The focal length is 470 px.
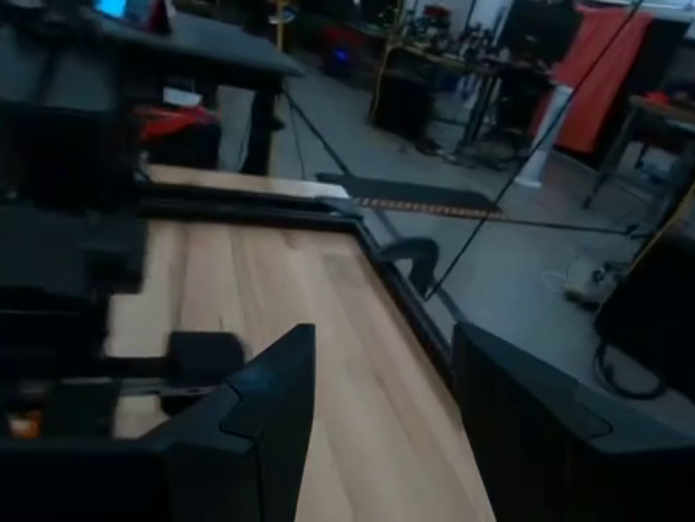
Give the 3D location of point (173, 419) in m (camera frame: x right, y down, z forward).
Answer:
(-0.023, 0.021, 0.062)

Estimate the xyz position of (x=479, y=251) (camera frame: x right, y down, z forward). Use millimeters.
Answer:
(795, -56, 2836)

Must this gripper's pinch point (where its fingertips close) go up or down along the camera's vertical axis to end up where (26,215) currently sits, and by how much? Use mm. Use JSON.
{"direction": "up", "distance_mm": 38}

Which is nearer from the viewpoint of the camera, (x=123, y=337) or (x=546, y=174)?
(x=123, y=337)

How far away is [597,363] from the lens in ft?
6.74

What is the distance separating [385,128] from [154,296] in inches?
176.69

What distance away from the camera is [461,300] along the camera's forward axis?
2.29 meters

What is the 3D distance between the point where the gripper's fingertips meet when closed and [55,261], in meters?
0.15

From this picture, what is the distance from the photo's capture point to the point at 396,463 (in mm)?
361

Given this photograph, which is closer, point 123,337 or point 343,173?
point 123,337

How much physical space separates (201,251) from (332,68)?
555.1cm

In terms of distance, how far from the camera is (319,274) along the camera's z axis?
1.866 feet

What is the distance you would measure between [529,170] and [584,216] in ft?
2.35

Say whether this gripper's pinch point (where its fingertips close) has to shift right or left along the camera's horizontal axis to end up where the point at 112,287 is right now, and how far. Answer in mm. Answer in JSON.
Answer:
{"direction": "left", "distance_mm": 114}

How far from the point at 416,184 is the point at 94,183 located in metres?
3.49

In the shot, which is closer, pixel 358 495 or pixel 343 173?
pixel 358 495

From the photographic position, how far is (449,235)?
9.648 feet

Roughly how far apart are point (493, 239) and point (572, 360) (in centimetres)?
113.2

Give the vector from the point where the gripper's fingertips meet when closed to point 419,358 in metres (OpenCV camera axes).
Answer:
(0.065, 0.081, 0.372)

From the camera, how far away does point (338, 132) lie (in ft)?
14.02

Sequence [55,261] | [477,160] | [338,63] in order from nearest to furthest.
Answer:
[55,261] → [477,160] → [338,63]

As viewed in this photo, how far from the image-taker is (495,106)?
4.61 metres

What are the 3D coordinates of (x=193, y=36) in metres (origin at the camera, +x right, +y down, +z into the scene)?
(-0.324, -0.470, 0.974)

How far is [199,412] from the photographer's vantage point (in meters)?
0.07

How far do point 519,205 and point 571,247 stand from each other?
0.61m

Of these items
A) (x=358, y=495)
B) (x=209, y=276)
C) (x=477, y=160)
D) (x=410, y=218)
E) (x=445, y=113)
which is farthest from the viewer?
(x=445, y=113)

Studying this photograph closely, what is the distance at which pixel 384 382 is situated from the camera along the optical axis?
17.22 inches
